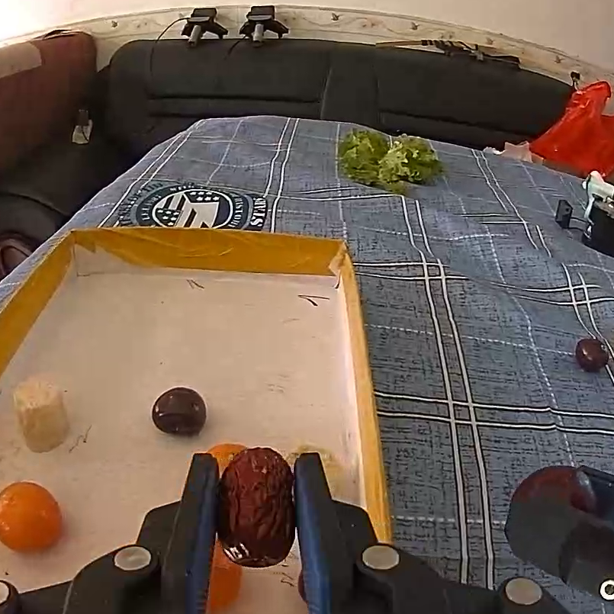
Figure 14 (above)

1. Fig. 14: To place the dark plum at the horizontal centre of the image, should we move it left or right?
right
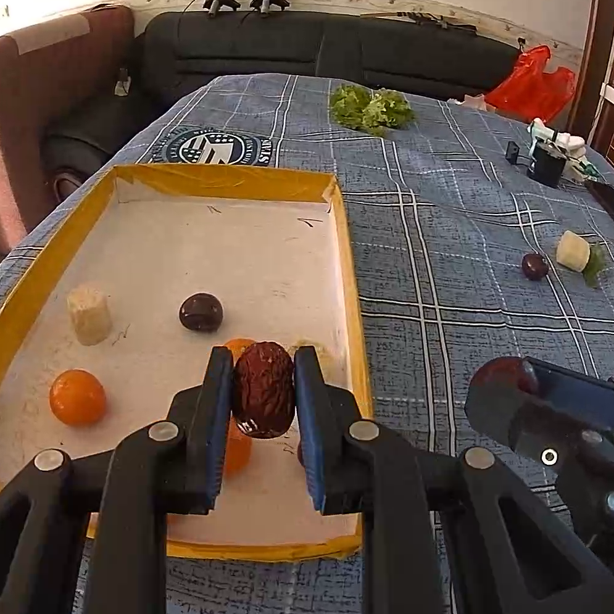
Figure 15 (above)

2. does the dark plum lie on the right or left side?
left
